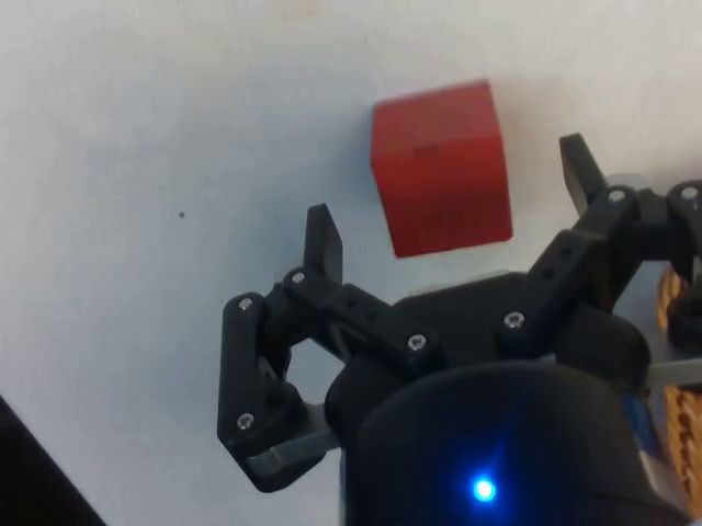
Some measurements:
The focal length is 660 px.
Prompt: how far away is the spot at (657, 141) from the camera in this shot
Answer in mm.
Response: approx. 290 mm

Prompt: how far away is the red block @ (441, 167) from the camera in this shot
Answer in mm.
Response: approx. 247 mm

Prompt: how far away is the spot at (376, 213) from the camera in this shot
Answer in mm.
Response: approx. 321 mm

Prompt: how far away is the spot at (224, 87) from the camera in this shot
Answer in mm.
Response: approx. 286 mm

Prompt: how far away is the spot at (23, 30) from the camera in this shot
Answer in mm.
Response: approx. 276 mm

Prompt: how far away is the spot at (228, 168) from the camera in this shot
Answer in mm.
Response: approx. 310 mm

